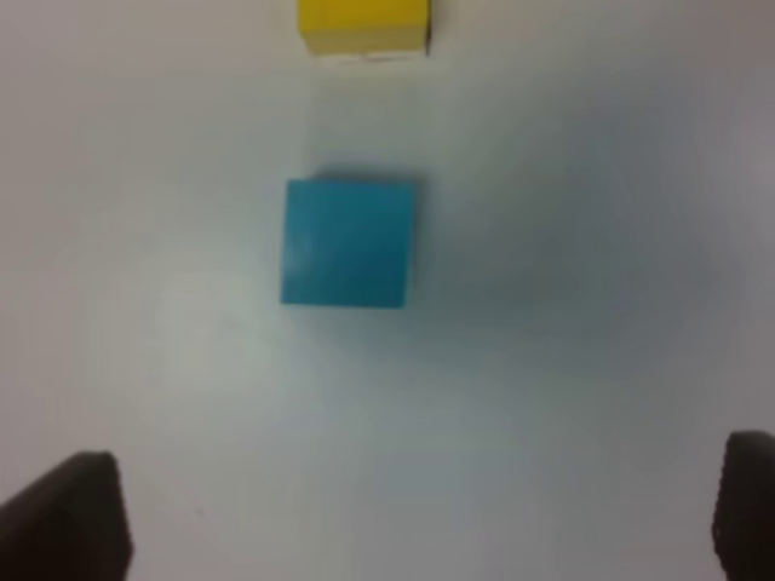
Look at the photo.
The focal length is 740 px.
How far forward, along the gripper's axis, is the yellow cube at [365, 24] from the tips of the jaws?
That'd be 14.7 cm.

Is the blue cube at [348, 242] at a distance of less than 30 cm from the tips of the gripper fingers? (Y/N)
Y.

